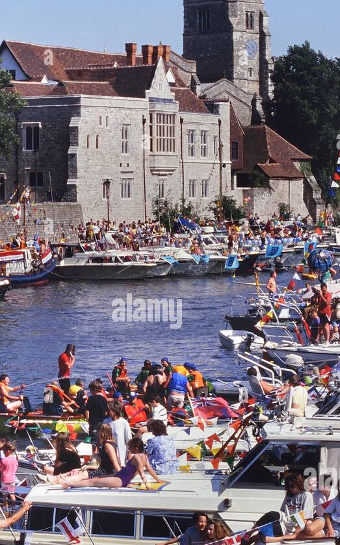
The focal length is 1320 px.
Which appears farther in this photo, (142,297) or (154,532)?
(142,297)

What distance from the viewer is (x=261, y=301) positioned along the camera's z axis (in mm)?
46981

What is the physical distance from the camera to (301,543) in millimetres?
15492

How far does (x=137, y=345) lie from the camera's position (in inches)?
1825

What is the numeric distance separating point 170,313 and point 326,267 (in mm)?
8811

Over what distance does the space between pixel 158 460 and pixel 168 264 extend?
2196 inches

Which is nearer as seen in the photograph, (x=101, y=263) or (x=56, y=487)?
(x=56, y=487)

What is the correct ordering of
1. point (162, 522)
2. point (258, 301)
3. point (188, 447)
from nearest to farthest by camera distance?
point (162, 522), point (188, 447), point (258, 301)

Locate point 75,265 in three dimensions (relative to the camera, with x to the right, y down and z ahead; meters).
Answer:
(-5.12, -0.39, 71.54)

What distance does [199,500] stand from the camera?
16.7 metres

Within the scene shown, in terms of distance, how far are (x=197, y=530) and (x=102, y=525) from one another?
4.72ft

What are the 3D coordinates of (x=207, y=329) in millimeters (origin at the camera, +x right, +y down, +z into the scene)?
(1460, 2188, 50927)

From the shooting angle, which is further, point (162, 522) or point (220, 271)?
point (220, 271)

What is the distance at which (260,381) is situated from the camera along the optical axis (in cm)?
2838

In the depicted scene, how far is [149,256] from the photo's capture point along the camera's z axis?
7270cm

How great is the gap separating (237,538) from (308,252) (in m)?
60.1

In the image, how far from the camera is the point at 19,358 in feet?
139

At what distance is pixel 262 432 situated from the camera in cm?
1730

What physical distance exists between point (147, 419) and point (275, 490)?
28.4 ft

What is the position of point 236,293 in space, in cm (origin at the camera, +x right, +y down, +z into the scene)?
(328, 106, 6517)

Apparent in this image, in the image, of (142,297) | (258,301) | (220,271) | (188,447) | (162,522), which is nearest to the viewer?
(162,522)

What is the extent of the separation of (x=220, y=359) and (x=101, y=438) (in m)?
23.6

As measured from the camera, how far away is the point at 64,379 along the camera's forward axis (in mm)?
30016
